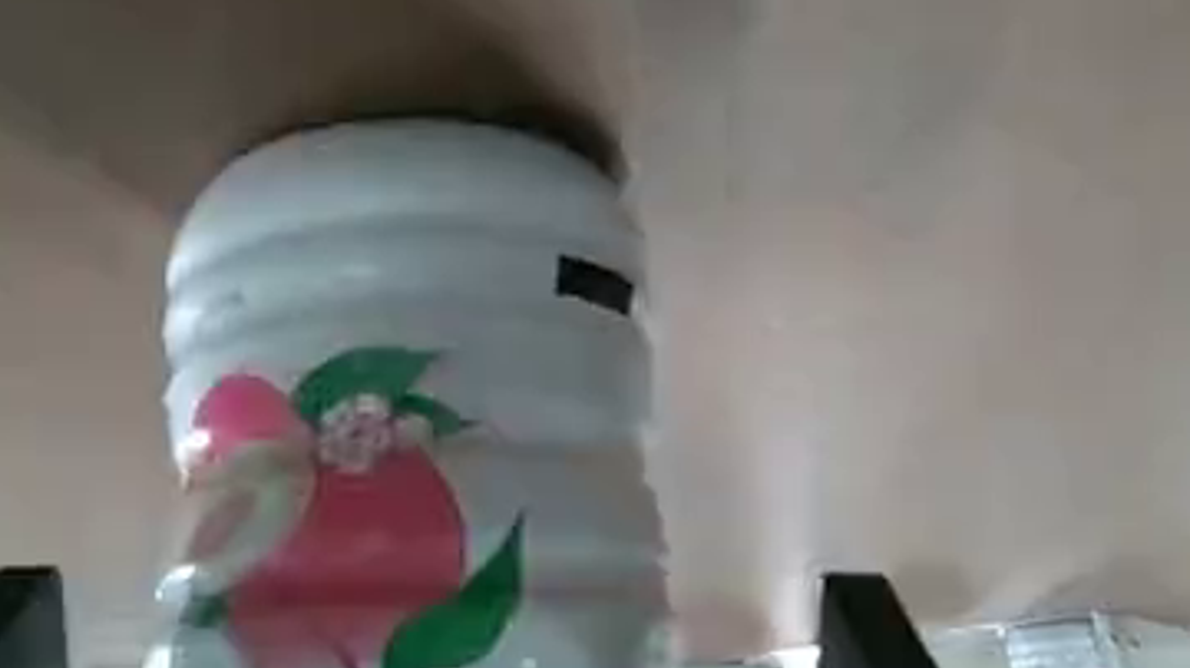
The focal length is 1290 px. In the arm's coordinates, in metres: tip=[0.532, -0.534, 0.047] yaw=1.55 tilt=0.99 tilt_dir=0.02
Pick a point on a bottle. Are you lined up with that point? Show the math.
Bottle: at (411, 524)
Spot straight below the gripper: (435, 189)
Gap right in the image ≈ -0.003 m
Gap up in the image ≈ 0.026 m (measured parallel to the ground, though from here the point appears below the landing spot)
Image right, in the arm's axes = (cos(yaw), sin(yaw)) = (cos(1.55), sin(1.55)) = (0.021, 1.000)
Image up, in the arm's axes = (-sin(yaw), cos(yaw)) = (-1.000, 0.021)
Move = gap right × image right + gap up × image up = -0.003 × (0.021, 1.000) + 0.026 × (-1.000, 0.021) = (-0.026, -0.002) m
New position = tip + move = (0.532, -0.534) + (-0.026, -0.002) = (0.506, -0.536) m
Length of the move = √((-0.026)² + (-0.002)²) = 0.026 m
Lined up (within 0.02 m)? 0.026 ≥ 0.02, so no
